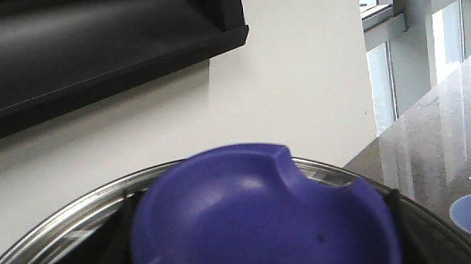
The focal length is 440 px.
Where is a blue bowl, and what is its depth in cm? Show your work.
Pixel: (246, 246)
Endpoints: (131, 238), (397, 238)
Apparent span = 397 − 131 = 266 px
True span ≈ 5.2 cm
Depth = focal length × true span ÷ apparent span = 440 × 5.2 ÷ 266 = 8.6 cm
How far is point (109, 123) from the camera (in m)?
0.462
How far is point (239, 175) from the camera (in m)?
0.106
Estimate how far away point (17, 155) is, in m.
0.398
